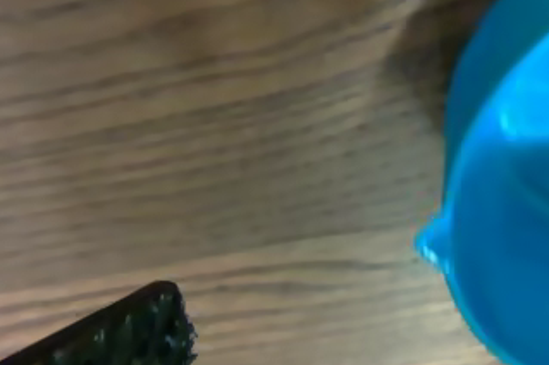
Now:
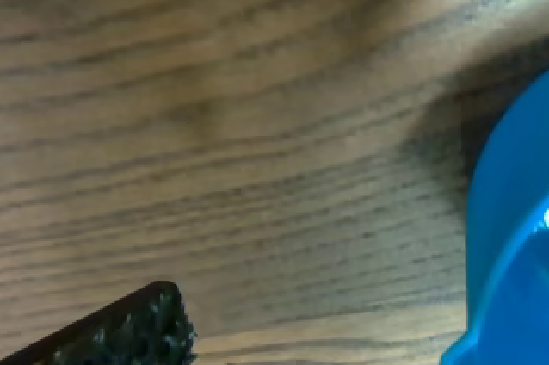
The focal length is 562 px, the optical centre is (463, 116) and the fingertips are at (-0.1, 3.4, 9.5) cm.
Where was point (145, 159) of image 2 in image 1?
[132, 74]
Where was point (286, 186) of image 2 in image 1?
[269, 103]
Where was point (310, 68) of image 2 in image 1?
out of view
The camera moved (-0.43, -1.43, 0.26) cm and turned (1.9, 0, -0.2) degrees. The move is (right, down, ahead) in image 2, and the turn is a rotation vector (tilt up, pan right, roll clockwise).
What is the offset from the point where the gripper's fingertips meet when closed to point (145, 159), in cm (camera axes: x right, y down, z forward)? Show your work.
In image 1: (132, 74)
Lens distortion: small
Without the rotation = (132, 74) rotated by (-1.9, 0, 0.2) degrees = (133, 92)
Parallax in y = 92 - 159 = -67 px
Pixels from centre = 92 - 116 = -24 px
Depth = (focal length * move down - pixels from centre * move ahead) / parallax = (562 * (-1.43) - (-24) * 0.26) / (-67) = (-803.66 - (-6.24)) / (-67) = -797.42 / (-67) = 11.9 cm
Right of the camera = (x - centre x) * depth / focal length = (145 - 463) * 11.9 / 562 = -6.7 cm
Down from the camera = (y - centre y) * depth / focal length = (159 - 116) * 11.9 / 562 = 0.9 cm
From the fingertips = (right, down, depth) - fingertips = (-6.7, 0.9, 11.9) - (-0.1, 3.4, 9.5) = (-6.6, -2.5, 2.4) cm
Would the fingertips close on that exact spot? no
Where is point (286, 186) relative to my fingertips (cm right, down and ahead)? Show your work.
In image 1: (269, 103)
Lens distortion: small
Without the rotation = (269, 103) rotated by (-1.9, 0, 0.2) degrees = (269, 121)
Parallax in y = 121 - 186 = -65 px
Pixels from centre = 121 - 116 = 5 px
Depth = (focal length * move down - pixels from centre * move ahead) / parallax = (562 * (-1.43) - 5 * 0.26) / (-65) = (-803.66 - 1.3) / (-65) = -804.96 / (-65) = 12.4 cm
Right of the camera = (x - centre x) * depth / focal length = (286 - 463) * 12.4 / 562 = -3.9 cm
Down from the camera = (y - centre y) * depth / focal length = (186 - 116) * 12.4 / 562 = 1.5 cm
From the fingertips = (right, down, depth) - fingertips = (-3.9, 1.5, 12.4) - (-0.1, 3.4, 9.5) = (-3.8, -1.9, 2.9) cm
Would the fingertips close on that exact spot? no
